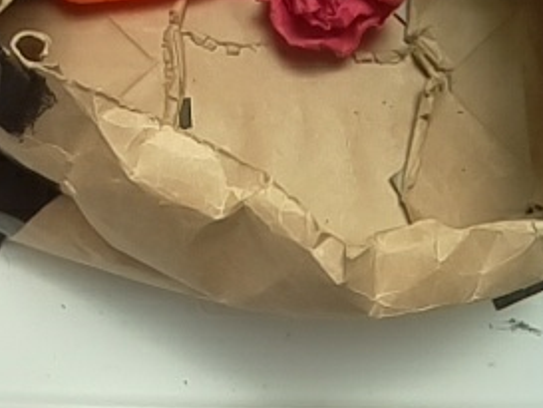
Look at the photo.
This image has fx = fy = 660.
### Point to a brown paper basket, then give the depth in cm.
(x=211, y=209), 18.1 cm

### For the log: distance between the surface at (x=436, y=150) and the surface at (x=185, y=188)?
roughly 15.8 cm

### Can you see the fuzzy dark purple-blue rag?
no

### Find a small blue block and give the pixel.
I don't see any small blue block in this image.

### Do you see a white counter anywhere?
yes

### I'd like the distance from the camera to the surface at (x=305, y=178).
roughly 29.4 cm

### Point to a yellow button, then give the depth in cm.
The camera can't see the yellow button from here.

